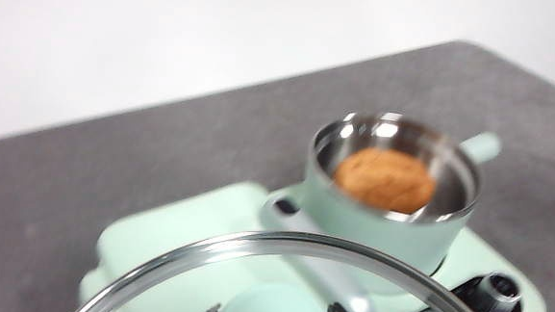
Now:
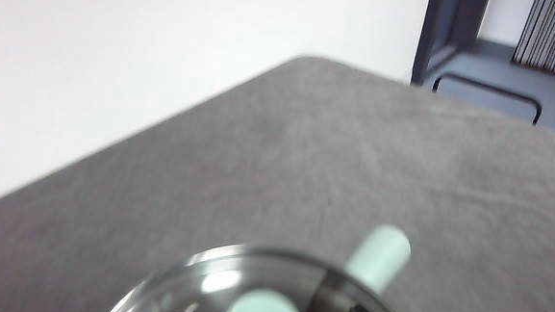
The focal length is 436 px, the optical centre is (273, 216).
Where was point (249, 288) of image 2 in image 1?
[393, 136]
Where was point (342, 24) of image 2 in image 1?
[504, 22]
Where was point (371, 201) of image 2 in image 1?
hidden
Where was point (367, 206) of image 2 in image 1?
hidden
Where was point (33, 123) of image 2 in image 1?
[264, 44]
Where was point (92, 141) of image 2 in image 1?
[291, 67]
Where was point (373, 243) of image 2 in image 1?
[473, 139]
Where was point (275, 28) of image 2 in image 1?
[444, 13]
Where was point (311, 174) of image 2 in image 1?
[441, 123]
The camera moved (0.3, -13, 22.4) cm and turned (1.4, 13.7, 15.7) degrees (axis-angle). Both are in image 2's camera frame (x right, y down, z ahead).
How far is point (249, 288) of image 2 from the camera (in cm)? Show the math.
In image 1: (393, 136)
Lens distortion: small
Corrected for the turn = (393, 136) rotated by (-1.4, -13.7, -15.7) degrees = (263, 135)
Disparity in y = 135 - 288 = -153 px
Pixels from centre = 135 - 216 = -81 px
Depth = (focal length * move down - pixels from centre * move ahead) / disparity = (436 * (-13) - (-81) * 22.4) / (-153) = (-5668 - (-1814.4)) / (-153) = -3853.6 / (-153) = 25.2 cm
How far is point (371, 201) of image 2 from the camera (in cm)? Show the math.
In image 1: hidden, so can't triangulate
Depth ≈ 51.9 cm
